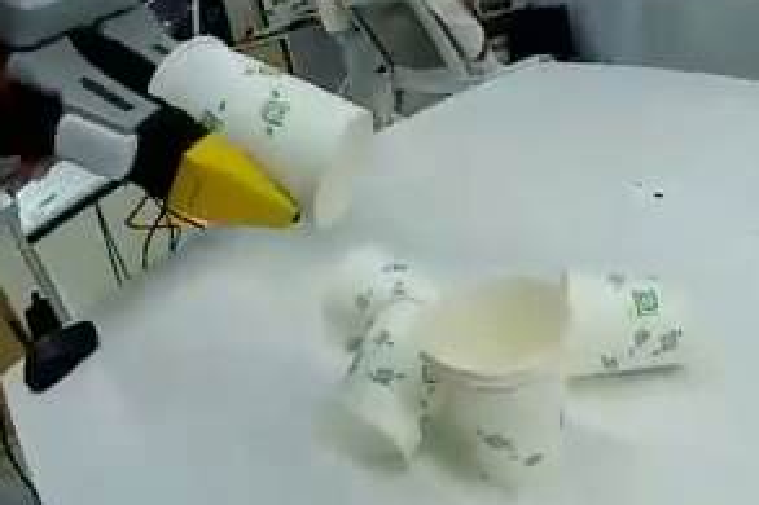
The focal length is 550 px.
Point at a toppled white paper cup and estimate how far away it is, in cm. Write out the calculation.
Pixel: (369, 278)
Endpoints: (327, 315), (407, 266)
Size in the image = √((407 - 327)² + (315 - 266)²) = 94 px
True size ≈ 7.1 cm
Distance = focal length × true size / size in the image = 550 × 7.1 / 94 = 41.5 cm
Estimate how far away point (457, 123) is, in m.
0.867
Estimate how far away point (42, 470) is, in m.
0.357
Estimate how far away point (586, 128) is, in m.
0.751
